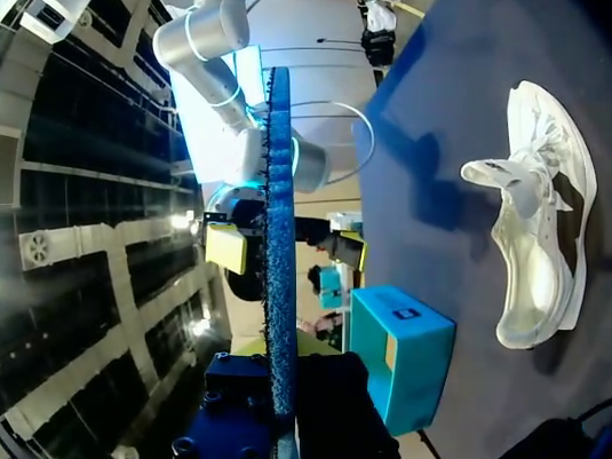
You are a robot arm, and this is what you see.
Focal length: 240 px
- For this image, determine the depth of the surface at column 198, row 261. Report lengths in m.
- 5.774 m
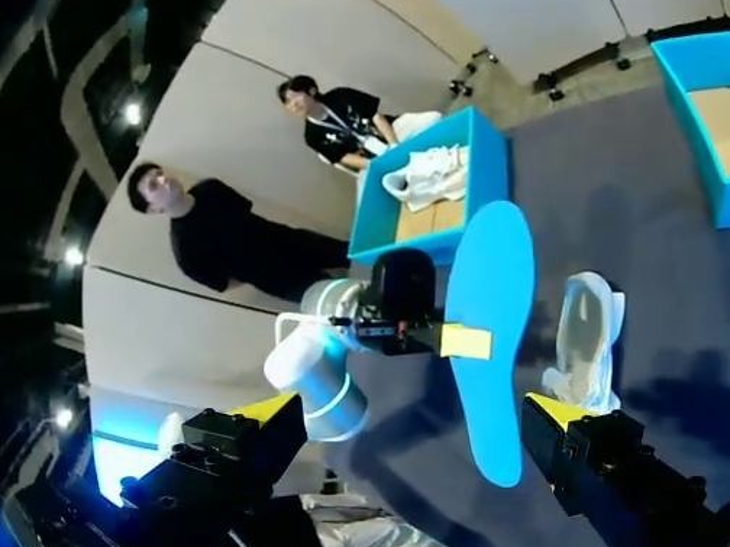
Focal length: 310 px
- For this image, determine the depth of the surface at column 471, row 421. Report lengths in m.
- 0.240 m
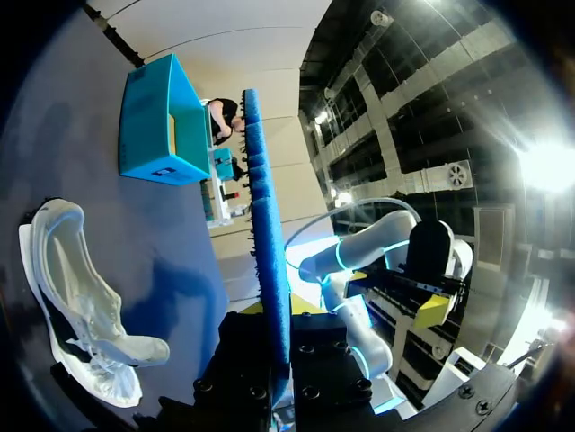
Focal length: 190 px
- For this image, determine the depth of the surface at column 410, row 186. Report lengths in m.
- 3.348 m
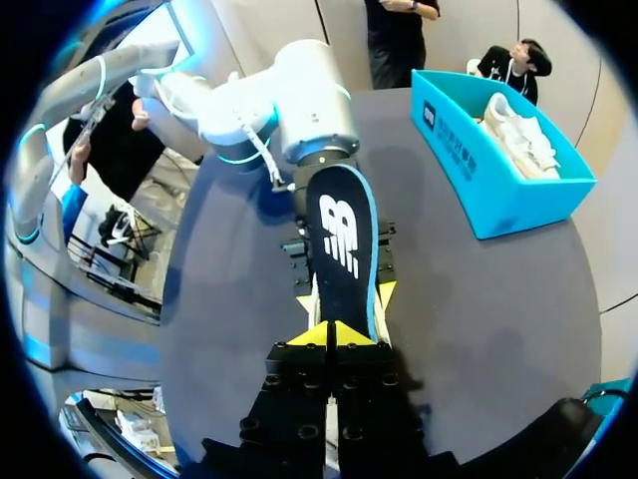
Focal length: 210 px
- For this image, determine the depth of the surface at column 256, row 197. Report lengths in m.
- 0.415 m
